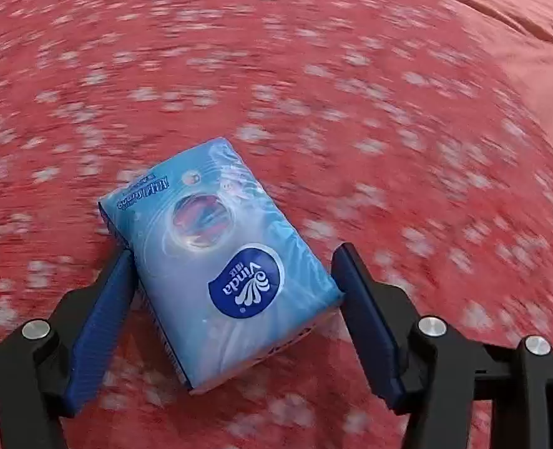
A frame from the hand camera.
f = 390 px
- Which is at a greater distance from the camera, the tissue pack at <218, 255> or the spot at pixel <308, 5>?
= spot at pixel <308, 5>
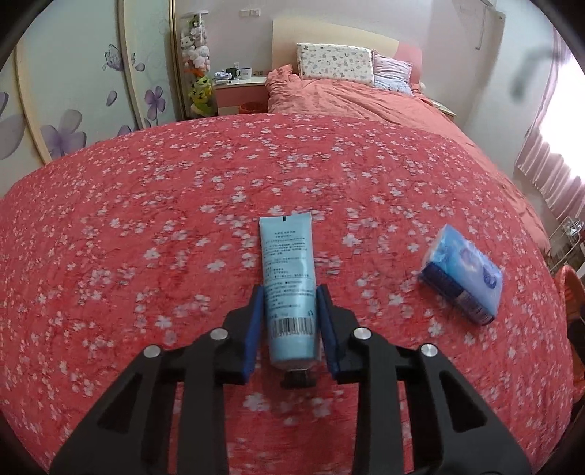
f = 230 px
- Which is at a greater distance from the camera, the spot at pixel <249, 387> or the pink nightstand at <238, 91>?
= pink nightstand at <238, 91>
